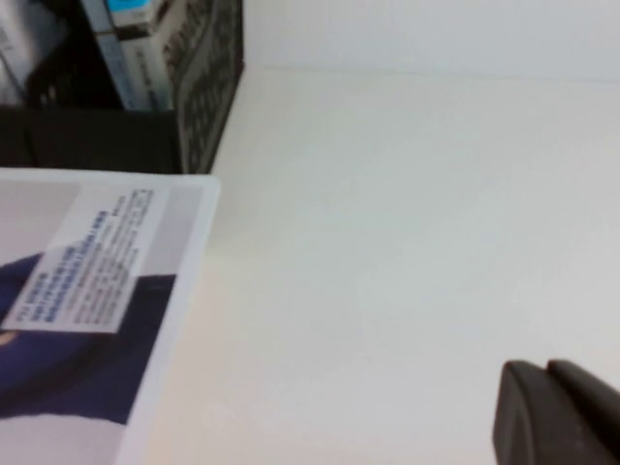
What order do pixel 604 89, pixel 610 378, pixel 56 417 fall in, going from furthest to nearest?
pixel 604 89, pixel 610 378, pixel 56 417

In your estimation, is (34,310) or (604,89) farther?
(604,89)

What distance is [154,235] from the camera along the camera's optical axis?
310 millimetres

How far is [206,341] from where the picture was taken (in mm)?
315

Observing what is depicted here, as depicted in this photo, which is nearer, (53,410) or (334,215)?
(53,410)

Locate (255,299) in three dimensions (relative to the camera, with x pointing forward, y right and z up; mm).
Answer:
(340, -31, -31)

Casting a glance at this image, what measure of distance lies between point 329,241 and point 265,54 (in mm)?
268

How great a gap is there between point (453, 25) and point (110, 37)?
1.081 ft

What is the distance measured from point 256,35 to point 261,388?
38.0cm

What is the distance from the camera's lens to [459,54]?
56.2 centimetres

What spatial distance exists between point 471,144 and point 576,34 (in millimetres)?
171

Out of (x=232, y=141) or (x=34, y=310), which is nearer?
(x=34, y=310)

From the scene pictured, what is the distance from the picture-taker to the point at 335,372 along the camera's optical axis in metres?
0.303

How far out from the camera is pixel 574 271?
368 millimetres

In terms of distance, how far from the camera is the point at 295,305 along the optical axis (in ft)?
1.110

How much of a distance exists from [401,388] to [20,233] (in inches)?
8.33

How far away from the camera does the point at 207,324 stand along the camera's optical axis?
32.5cm

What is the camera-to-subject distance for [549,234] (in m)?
0.395

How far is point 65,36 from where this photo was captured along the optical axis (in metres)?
0.379

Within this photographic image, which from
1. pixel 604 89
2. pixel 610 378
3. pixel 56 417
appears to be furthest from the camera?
pixel 604 89

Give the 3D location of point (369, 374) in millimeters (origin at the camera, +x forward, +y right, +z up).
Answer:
(303, 32, -67)

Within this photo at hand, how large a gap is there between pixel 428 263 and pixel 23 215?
236 mm

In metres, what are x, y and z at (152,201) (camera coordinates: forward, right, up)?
(0.331, -0.087, 0.025)
